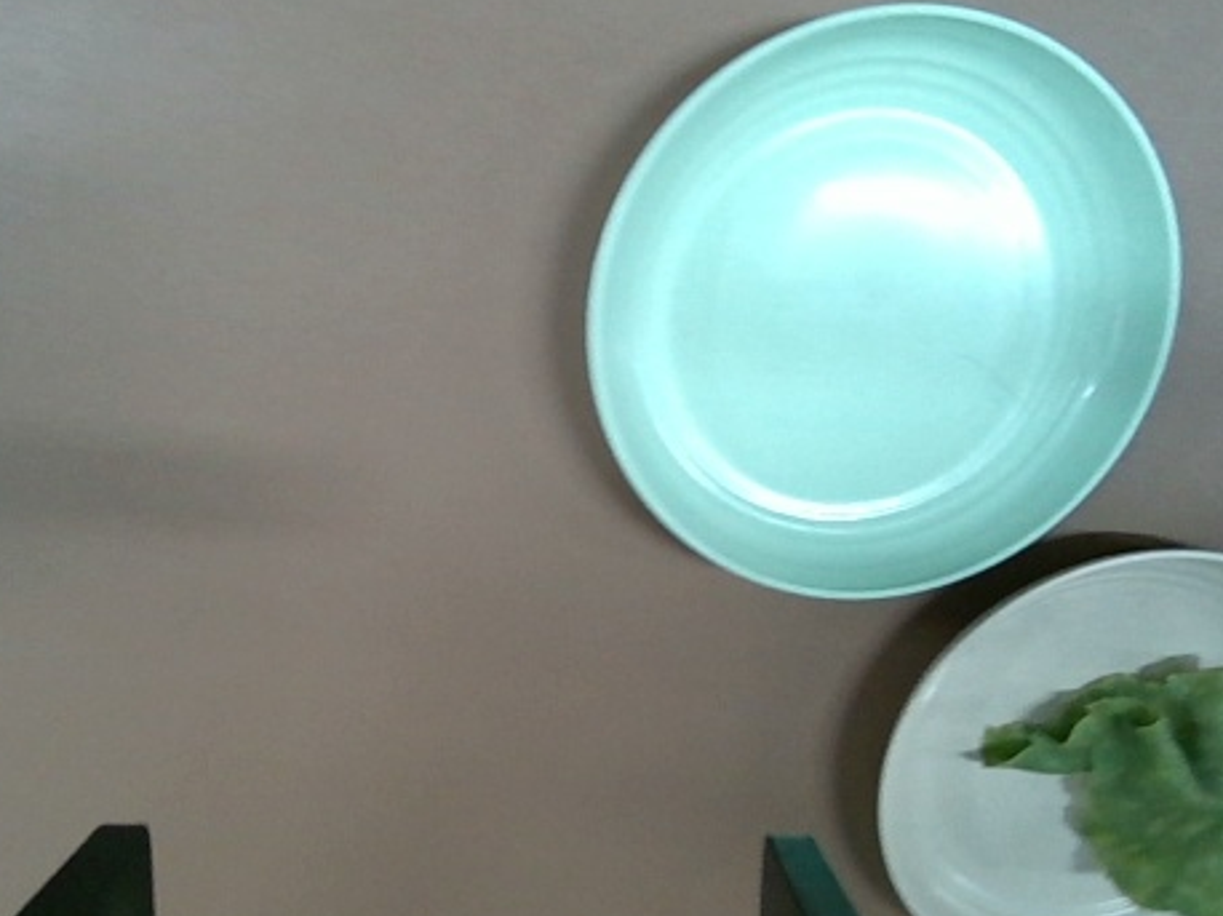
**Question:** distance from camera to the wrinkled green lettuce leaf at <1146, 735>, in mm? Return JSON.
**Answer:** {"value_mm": 394}

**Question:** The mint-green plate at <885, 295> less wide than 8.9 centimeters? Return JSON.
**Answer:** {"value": false}

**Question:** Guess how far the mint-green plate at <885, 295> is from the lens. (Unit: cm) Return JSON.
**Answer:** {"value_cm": 36.2}

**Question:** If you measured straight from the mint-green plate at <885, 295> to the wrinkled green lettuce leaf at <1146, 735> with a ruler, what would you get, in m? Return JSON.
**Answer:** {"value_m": 0.200}

